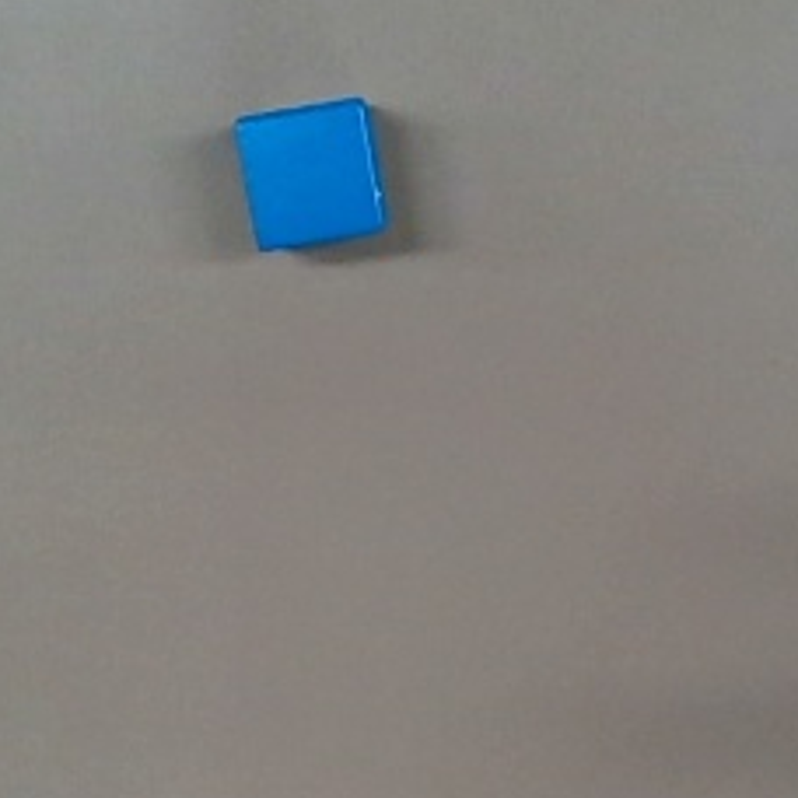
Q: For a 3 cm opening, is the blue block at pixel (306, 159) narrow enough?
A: Nope
